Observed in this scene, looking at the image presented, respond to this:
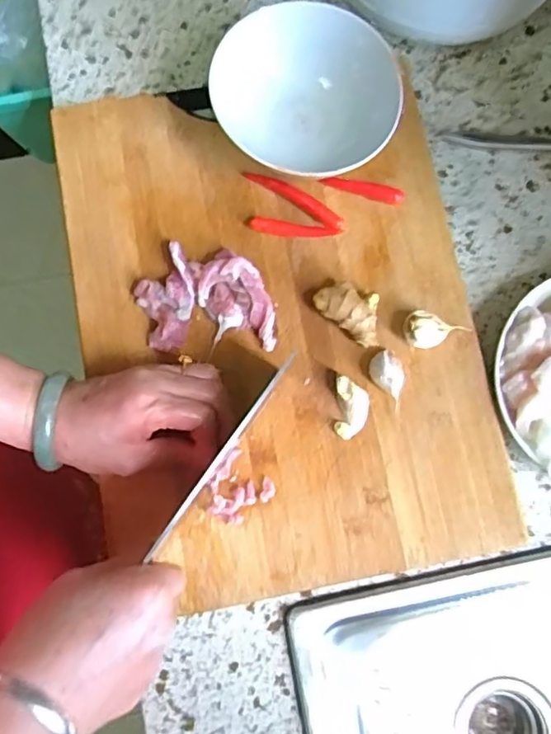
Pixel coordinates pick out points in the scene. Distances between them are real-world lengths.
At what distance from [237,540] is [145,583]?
111 millimetres

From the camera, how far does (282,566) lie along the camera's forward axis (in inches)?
16.08

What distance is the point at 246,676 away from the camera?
16.47 inches

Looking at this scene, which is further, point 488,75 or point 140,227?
point 488,75

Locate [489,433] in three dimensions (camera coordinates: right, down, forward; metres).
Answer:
(0.157, 0.049, 0.433)

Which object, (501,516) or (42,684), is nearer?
(42,684)

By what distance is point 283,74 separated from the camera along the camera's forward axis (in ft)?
1.457

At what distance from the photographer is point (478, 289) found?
0.477 m

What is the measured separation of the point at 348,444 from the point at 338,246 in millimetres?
154

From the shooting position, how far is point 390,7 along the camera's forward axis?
18.71 inches

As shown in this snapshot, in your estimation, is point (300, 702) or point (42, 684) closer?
point (42, 684)

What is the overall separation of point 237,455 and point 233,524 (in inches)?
1.89

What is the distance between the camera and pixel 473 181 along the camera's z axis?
49.3 cm

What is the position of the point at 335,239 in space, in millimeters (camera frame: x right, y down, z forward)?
(46, -99, 458)

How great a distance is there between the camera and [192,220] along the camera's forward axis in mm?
459

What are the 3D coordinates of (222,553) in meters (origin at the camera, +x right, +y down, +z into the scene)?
(-0.037, 0.130, 0.410)

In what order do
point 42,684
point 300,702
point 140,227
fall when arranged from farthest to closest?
point 140,227 > point 300,702 > point 42,684

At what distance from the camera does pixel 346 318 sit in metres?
0.424

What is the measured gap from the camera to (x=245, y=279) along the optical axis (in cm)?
43.2

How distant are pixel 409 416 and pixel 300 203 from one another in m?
0.183

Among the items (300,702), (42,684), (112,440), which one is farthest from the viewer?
(300,702)

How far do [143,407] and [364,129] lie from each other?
0.262 meters

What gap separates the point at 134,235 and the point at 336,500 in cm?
25.0
